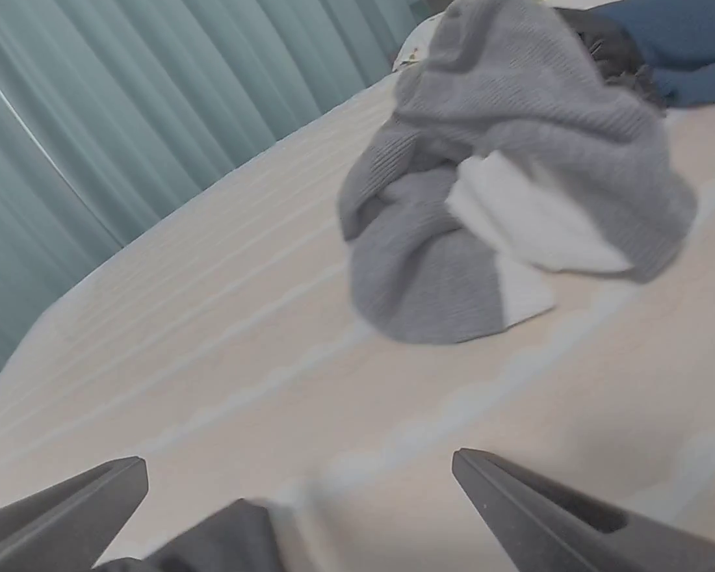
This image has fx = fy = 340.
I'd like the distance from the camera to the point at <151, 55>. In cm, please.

91 centimetres or so.

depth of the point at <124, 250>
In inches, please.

It's about 35 inches away.

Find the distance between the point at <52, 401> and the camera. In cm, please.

Roughly 31 centimetres.

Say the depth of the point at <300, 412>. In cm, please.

Roughly 17 centimetres from the viewpoint.

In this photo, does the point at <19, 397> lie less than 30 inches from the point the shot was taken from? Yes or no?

Yes

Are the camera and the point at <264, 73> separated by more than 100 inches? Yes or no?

No

